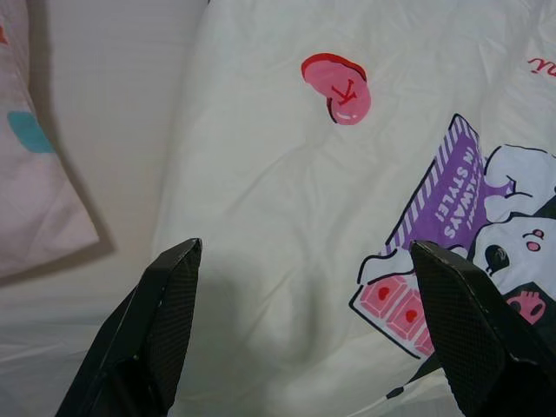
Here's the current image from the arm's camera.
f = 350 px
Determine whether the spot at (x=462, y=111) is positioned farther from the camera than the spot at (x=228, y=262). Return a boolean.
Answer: True
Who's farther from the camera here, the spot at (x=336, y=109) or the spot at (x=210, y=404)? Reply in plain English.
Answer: Looks like the spot at (x=336, y=109).
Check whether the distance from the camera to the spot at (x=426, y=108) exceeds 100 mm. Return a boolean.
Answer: True
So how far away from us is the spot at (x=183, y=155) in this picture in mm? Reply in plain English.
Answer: Estimated at 267 mm.
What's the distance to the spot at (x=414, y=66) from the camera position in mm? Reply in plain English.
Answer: Roughly 335 mm from the viewpoint.
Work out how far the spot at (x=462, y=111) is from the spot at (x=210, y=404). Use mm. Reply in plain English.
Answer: Approximately 326 mm.
